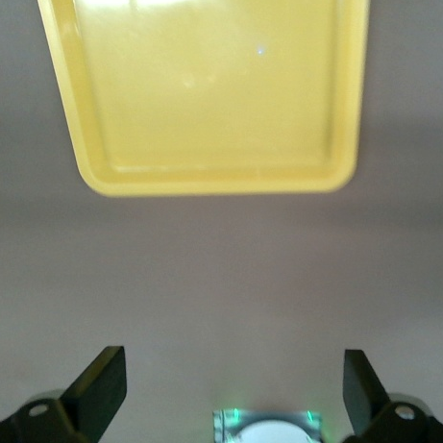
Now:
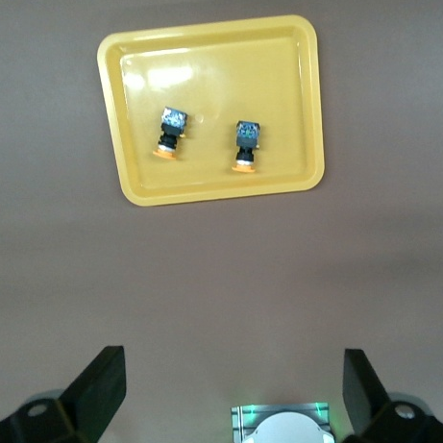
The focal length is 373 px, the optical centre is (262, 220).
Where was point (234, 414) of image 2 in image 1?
[217, 416]
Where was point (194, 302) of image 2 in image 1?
[173, 305]
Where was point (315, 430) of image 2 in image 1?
[304, 441]
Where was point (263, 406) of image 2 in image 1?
[249, 412]
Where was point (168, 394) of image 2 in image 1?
[141, 394]
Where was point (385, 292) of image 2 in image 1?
[403, 310]
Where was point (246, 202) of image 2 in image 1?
[243, 195]
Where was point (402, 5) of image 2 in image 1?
out of view
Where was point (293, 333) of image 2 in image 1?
[288, 345]
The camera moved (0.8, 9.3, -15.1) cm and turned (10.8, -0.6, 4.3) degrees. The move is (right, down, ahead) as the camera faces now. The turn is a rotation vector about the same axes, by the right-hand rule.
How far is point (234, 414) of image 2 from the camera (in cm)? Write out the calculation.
Same point in image 1: (217, 416)
Lens distortion: small
Corrected for the turn = (217, 416) rotated by (-10.8, 0.6, -4.3) degrees = (235, 520)
Disparity in y = 520 - 414 = 106 px
Pixels from centre = 520 - 220 = 300 px
Depth = (focal length × move down - pixels from centre × move ahead) / disparity = (373 × 9.3 - 300 × (-15.1)) / 106 = (3468.9 - (-4530)) / 106 = 7998.9 / 106 = 75.5 cm
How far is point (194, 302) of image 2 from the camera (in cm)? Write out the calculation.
Same point in image 1: (173, 305)
Lens distortion: small
Corrected for the turn = (173, 305) rotated by (-10.8, 0.6, -4.3) degrees = (181, 390)
Disparity in y = 390 - 302 = 88 px
Pixels from centre = 390 - 220 = 170 px
Depth = (focal length × move down - pixels from centre × move ahead) / disparity = (373 × 9.3 - 170 × (-15.1)) / 88 = (3468.9 - (-2567)) / 88 = 6035.9 / 88 = 68.6 cm
